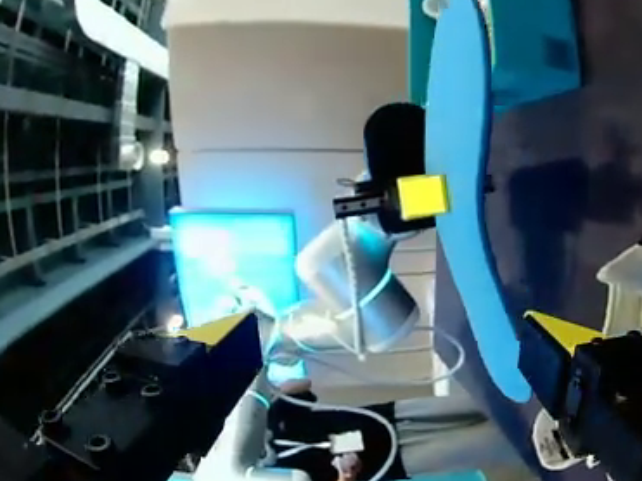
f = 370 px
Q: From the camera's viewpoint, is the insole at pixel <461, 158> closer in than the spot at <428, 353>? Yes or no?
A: yes
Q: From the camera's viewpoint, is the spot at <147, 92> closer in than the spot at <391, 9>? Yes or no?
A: no
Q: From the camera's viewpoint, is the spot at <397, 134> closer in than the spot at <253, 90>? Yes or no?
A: yes
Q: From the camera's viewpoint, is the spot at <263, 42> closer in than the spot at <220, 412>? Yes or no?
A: no
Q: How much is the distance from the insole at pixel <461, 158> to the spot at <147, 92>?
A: 23.7 ft
